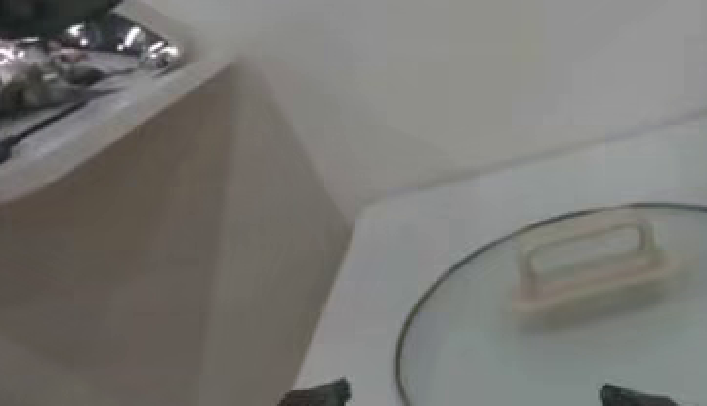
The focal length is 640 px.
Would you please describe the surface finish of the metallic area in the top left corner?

It is shiny and reflective, with bright highlights and dark patches.

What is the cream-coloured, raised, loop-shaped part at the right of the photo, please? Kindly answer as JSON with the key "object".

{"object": "handle"}

When you look at this photo, can you tell me which of the two, pixel 471,41 or pixel 342,203, is positioned farther away from the camera that took it?

pixel 342,203

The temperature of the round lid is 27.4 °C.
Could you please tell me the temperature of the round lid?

The temperature of the round lid is 27.4 °C.

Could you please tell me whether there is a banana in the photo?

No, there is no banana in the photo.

Is the cover at 625,324 nearer the camera than pixel 454,36, or is it the reverse?

cover at 625,324

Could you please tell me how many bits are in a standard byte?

Eight bits

Which one is closer up, pixel 608,321 or pixel 370,82?

pixel 608,321

